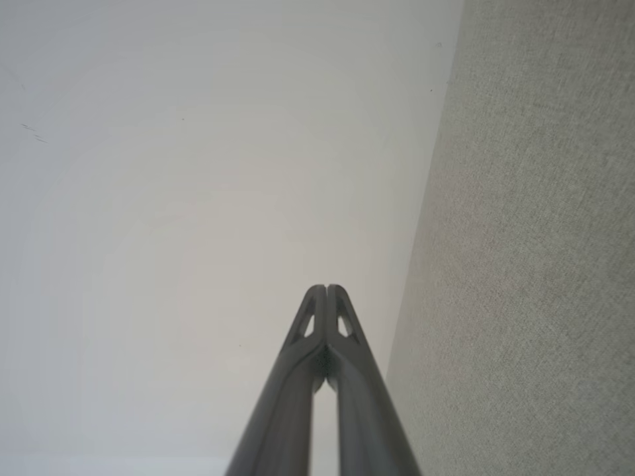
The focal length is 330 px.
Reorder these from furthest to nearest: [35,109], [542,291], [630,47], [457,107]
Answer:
[35,109], [457,107], [542,291], [630,47]

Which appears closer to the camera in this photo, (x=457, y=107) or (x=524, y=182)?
(x=524, y=182)

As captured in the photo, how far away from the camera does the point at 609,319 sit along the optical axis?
0.448 feet

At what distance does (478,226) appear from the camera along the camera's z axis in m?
0.244

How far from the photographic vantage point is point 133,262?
56.6 cm

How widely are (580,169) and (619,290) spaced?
0.192 ft

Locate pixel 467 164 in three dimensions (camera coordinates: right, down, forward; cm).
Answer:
(12.3, -6.0, 26.4)

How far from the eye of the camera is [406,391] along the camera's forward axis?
0.426 meters

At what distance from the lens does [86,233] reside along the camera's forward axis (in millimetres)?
540

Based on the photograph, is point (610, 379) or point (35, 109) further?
point (35, 109)

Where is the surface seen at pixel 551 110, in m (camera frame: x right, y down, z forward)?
(0.127, -0.069, 0.172)

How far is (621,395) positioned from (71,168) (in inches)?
25.46

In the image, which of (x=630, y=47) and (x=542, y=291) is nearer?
(x=630, y=47)

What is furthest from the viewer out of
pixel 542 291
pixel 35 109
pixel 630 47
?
pixel 35 109

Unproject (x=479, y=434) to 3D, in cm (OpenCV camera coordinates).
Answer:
(11.9, 14.4, 23.5)

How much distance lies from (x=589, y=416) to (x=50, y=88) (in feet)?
2.155

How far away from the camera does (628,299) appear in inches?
5.05

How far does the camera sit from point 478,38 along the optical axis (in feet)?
0.847

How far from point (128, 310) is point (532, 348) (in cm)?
63.6

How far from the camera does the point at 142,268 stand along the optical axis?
57.3 centimetres

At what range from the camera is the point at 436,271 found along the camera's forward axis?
323 mm

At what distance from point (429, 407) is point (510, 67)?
315 millimetres

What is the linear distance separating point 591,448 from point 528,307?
72mm
